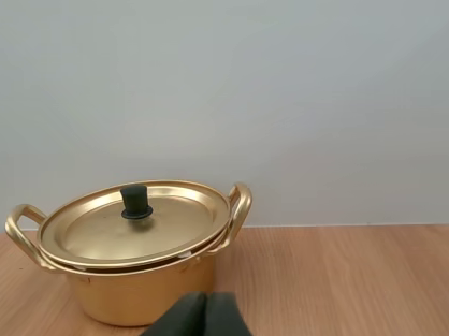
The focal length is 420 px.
1. As the camera sees it, how much left or right, up or down, and forward or back does the pot at (133, 247) need to travel to get to the lid at (121, 227)? [inches]
Left 0.8 in, up 0.6 in and forward 1.2 in.
2. Would the small black knob have to shift to the right or to the left to be centred horizontally in the shot?
Right.
